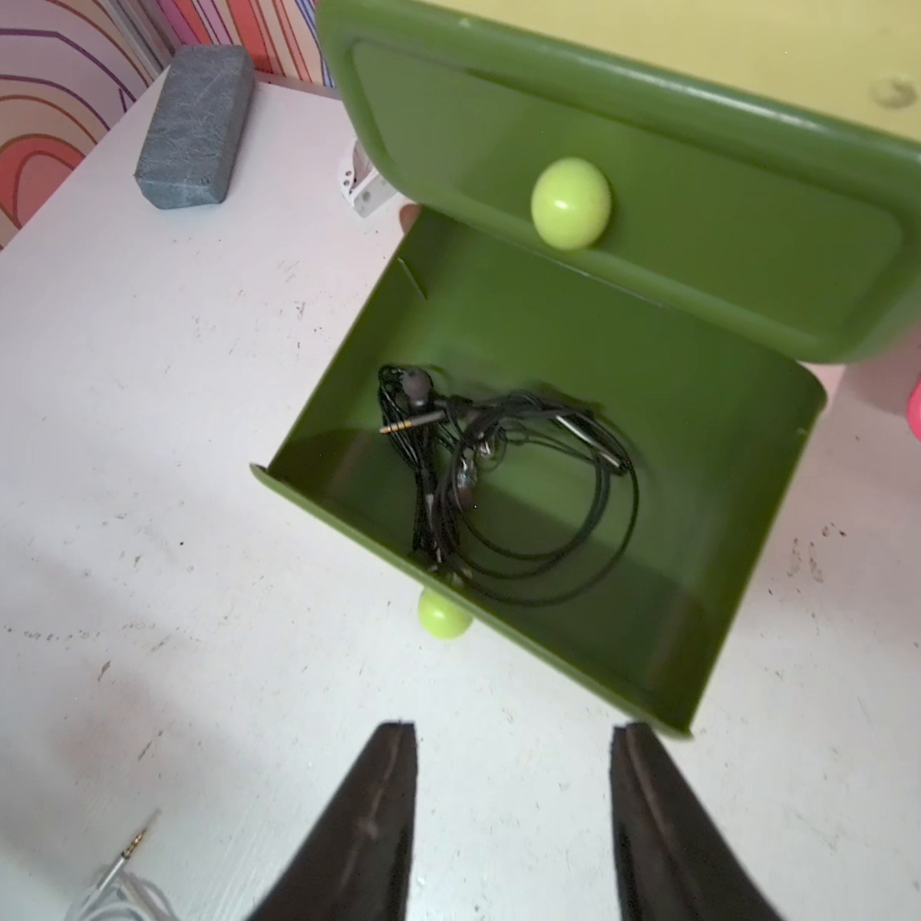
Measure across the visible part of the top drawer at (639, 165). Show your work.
Physical size ~ 6.9 cm
Edge pixels: (607, 282), (667, 70)
Size in pixels = sqrt((667 - 607)**2 + (282 - 70)**2) = 220 px
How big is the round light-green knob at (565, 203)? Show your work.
Physical size ~ 2.4 cm
Edge pixels: (531, 203), (611, 203)
Size in pixels = 611 - 531 = 80 px
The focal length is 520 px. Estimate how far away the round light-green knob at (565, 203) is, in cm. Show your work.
Depth = focal length * physical size / size in pixels = 520 * 2.4 / 80 = 15.6 cm
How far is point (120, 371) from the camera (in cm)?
40.3
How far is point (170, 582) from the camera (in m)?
0.335
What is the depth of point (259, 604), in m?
0.323
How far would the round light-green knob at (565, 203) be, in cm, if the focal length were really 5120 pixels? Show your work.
Depth = focal length * physical size / size in pixels = 5120 * 2.4 / 80 = 153.6 cm
